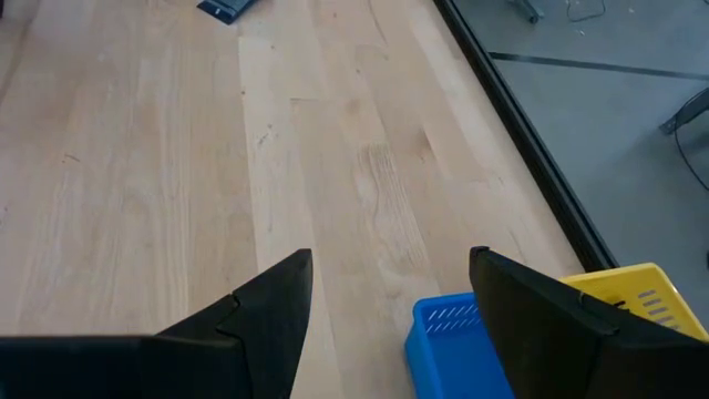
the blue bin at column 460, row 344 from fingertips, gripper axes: Right by 3 in, then down by 5 in, then forward by 5 in.
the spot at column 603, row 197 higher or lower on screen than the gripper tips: Higher.
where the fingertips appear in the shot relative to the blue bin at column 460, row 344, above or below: Above.
